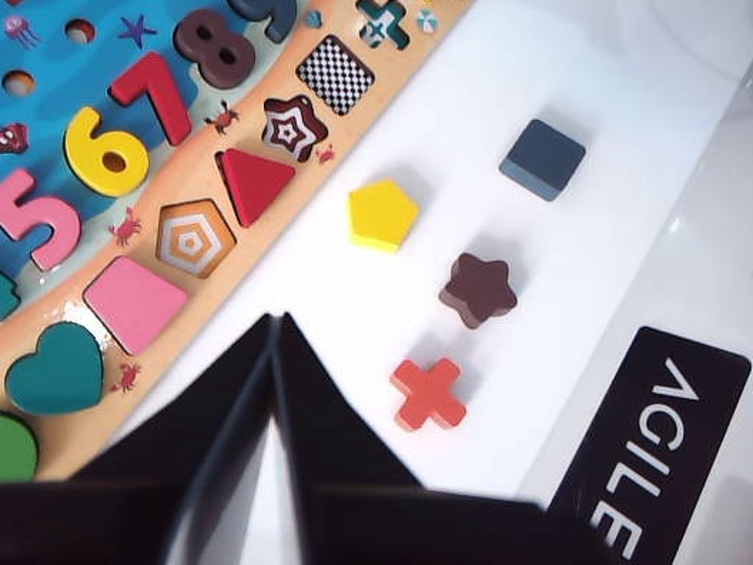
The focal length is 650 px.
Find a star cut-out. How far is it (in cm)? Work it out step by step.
Position in the image: (293, 127)
Edge pixels: (264, 108), (321, 139)
Apparent span = sqrt((321 - 264)^2 + (139 - 108)^2) = 65 px
Actual span: about 3.2 cm
Distance from the camera = focal length * actual span / apparent span = 650 * 3.2 / 65 = 32.0 cm
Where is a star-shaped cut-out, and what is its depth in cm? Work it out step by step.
Position in the image: (477, 291)
Edge pixels: (454, 263), (505, 313)
Apparent span = sqrt((505 - 454)^2 + (313 - 263)^2) = 71 px
Actual span: about 3.3 cm
Distance from the camera = focal length * actual span / apparent span = 650 * 3.3 / 71 = 30.2 cm
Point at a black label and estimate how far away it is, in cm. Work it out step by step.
Position in the image: (638, 470)
Edge pixels: (590, 427), (706, 474)
Apparent span = sqrt((706 - 590)^2 + (474 - 427)^2) = 125 px
Actual span: about 5.4 cm
Distance from the camera = focal length * actual span / apparent span = 650 * 5.4 / 125 = 28.1 cm
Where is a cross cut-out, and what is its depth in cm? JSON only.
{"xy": [427, 390], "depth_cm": 28.6}
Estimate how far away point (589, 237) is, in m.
0.34
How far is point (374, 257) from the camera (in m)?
0.32
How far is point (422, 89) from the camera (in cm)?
36.0
